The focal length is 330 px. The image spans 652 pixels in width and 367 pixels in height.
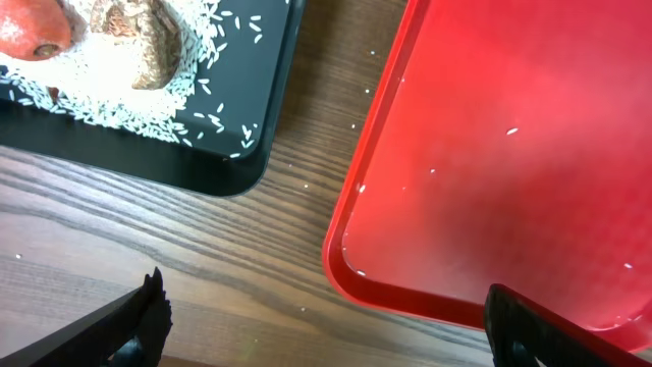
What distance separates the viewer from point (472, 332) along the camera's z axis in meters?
0.285

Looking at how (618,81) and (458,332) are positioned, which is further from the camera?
(458,332)

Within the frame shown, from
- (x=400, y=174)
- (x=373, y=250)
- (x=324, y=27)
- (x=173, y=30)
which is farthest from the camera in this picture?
(x=373, y=250)

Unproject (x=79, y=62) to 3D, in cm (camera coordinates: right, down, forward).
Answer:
(-14.0, -6.9, 18.5)

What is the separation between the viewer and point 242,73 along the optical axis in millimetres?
193

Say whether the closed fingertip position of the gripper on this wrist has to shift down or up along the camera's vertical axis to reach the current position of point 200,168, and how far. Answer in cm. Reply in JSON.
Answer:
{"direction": "up", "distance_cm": 4.3}

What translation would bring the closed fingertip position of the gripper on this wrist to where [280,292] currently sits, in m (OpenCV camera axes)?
(-0.035, 0.050, 0.164)

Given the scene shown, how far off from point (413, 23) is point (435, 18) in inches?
0.54

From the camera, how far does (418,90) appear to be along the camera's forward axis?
0.202 m

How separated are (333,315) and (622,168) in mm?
236

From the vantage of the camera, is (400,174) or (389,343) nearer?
(400,174)

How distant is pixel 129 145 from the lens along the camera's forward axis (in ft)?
0.636

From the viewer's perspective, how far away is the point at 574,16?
189 mm

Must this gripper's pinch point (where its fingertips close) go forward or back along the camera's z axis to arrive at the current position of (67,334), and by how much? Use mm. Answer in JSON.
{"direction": "back", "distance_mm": 31}

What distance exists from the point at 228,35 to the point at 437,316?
250mm

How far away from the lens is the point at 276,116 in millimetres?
166

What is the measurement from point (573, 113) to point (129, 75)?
10.79 inches

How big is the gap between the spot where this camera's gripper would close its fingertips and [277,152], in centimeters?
13.6

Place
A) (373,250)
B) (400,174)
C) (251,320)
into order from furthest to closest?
(251,320) > (373,250) > (400,174)

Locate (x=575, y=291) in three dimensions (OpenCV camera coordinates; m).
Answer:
(0.203, 0.087, 0.267)

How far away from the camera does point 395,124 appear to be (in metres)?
0.210

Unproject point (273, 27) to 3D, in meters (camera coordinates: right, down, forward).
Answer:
(-0.030, -0.089, 0.185)

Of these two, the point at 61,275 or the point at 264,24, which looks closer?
the point at 264,24

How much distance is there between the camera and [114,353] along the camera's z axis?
0.243ft

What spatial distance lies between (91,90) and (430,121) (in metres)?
0.205

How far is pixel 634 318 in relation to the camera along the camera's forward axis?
278mm
